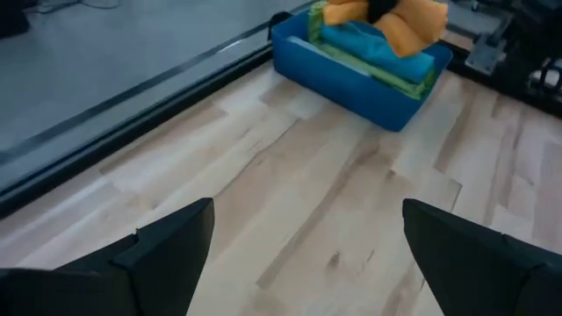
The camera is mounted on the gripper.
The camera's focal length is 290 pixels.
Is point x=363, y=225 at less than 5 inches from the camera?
no

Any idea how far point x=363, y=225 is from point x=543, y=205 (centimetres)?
25.4 centimetres or so.

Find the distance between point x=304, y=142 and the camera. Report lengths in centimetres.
Point x=304, y=142 sits about 38.8 centimetres away.

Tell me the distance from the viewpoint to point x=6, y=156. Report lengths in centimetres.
Looks like 129.6 centimetres.

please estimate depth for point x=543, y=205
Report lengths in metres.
Approximately 0.367 metres.

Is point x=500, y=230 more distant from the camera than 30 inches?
no

